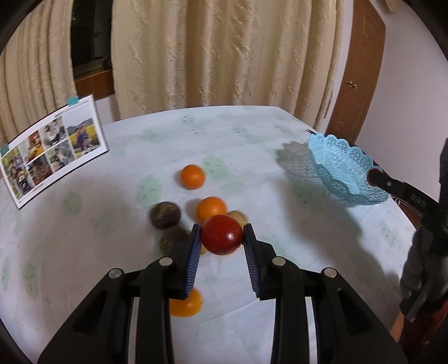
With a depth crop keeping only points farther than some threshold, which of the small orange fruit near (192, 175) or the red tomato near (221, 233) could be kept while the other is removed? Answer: the small orange fruit
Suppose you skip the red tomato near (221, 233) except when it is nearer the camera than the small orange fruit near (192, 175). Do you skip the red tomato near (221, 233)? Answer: no
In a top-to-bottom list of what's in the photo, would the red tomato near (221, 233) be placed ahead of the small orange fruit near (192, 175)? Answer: no
